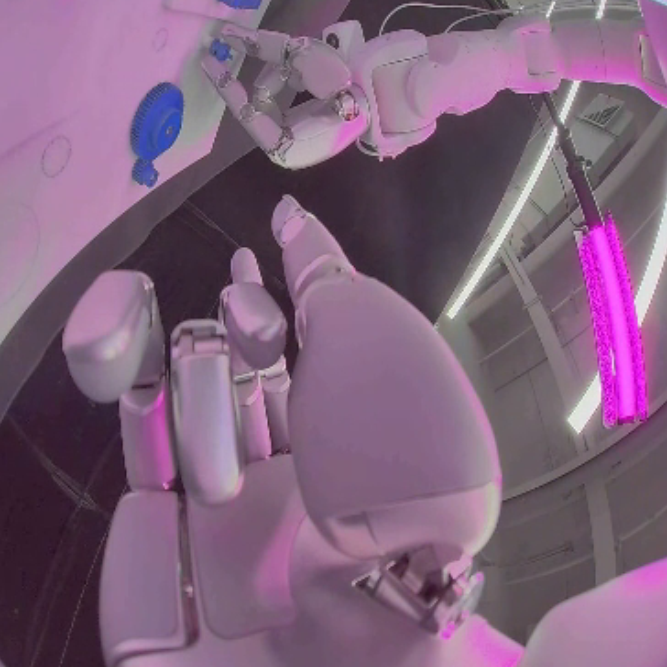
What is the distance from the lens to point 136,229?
22.8 centimetres

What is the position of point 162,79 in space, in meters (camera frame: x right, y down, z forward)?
(-0.141, -0.167, 0.128)

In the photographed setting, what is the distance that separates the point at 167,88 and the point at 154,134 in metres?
0.034

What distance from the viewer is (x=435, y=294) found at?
3.788ft

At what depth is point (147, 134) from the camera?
0.140m

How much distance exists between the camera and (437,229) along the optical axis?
95.4 cm

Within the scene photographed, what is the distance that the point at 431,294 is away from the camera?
115.2 cm

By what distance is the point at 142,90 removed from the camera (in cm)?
11.6

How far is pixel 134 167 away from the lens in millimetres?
160

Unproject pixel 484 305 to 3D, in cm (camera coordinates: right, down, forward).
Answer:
(182.9, -24.0, 268.0)

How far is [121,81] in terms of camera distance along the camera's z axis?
93mm

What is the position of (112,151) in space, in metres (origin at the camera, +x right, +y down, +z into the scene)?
(-0.174, -0.113, 0.123)

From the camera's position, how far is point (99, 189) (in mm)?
132

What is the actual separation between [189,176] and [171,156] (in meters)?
0.088
